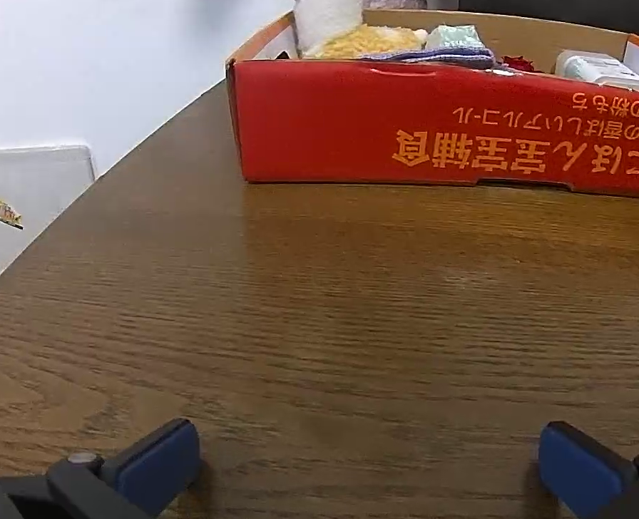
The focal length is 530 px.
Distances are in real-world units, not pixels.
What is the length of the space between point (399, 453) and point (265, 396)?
0.049m

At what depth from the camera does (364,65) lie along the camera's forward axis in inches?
10.15

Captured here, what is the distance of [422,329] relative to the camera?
0.197m

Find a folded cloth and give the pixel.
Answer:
(453, 38)

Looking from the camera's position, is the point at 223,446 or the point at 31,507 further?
the point at 223,446

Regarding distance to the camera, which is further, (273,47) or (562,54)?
(562,54)

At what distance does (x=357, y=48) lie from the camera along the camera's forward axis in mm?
406

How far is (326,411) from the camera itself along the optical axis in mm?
168

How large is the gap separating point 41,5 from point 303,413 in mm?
844

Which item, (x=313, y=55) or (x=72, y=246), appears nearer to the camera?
(x=72, y=246)

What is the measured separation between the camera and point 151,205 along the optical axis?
294 mm

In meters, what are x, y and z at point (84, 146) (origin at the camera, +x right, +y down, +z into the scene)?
(-0.404, -0.196, 0.839)

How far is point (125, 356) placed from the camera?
19.3 centimetres

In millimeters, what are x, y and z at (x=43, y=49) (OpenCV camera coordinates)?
(-463, -352, 753)

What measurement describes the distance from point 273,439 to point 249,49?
230mm

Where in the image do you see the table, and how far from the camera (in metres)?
[380,319], 0.203 metres

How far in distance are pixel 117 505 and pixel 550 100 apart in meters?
0.265

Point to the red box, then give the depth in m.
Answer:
(494, 140), 0.273 m

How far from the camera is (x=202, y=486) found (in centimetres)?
14.5

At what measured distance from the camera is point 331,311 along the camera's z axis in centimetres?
20.8
